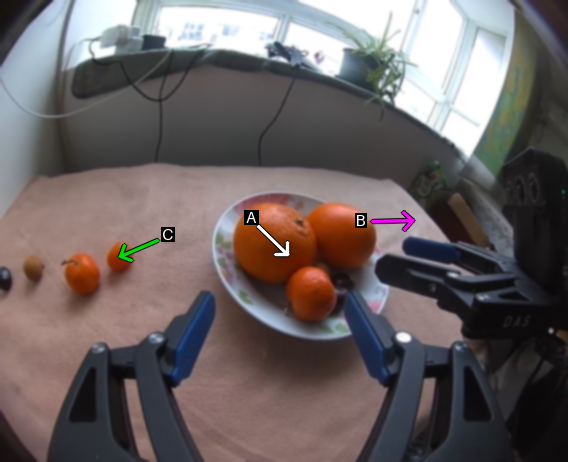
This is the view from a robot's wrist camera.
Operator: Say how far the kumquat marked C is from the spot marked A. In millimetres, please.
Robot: about 153 mm
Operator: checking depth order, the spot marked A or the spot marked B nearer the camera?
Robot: the spot marked A
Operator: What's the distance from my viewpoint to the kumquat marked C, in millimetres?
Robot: about 161 mm
